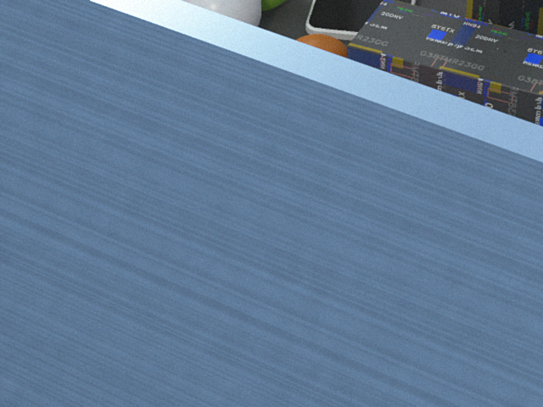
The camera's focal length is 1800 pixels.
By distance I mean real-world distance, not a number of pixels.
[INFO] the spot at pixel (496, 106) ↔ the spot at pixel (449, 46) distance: 6 cm
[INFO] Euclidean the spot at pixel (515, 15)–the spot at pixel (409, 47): 9 cm
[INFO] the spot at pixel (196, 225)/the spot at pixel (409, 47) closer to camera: the spot at pixel (196, 225)
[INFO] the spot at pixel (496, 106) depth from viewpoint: 121 cm
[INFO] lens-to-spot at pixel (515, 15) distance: 127 cm
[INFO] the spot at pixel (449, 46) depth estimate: 123 cm
